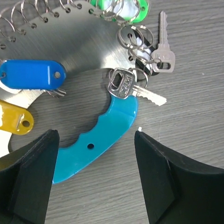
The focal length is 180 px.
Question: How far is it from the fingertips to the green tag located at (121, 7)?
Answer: Roughly 10.9 cm.

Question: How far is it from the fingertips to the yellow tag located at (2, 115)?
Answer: Roughly 7.5 cm.

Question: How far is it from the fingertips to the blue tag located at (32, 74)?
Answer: Roughly 6.7 cm.

